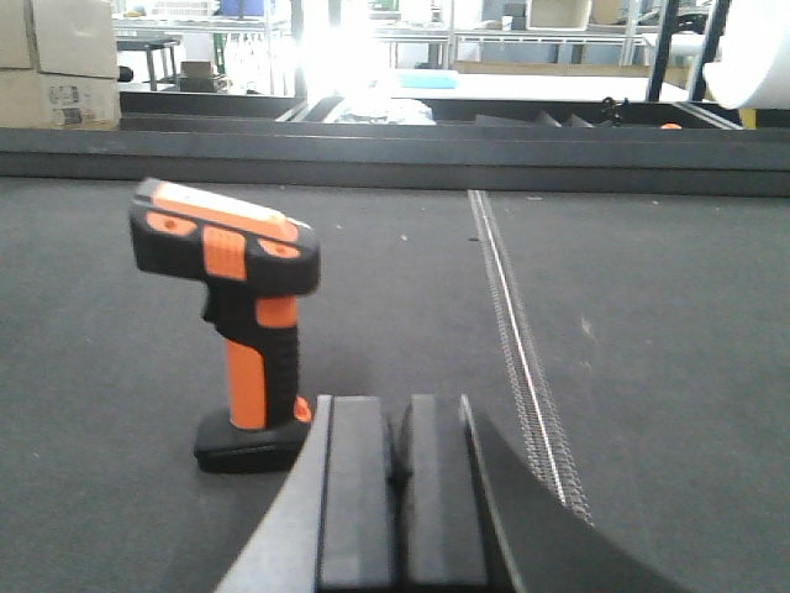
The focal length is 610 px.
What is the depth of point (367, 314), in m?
0.59
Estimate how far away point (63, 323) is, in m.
0.57
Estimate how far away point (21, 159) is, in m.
0.97
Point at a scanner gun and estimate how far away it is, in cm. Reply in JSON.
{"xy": [241, 326], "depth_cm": 36.2}
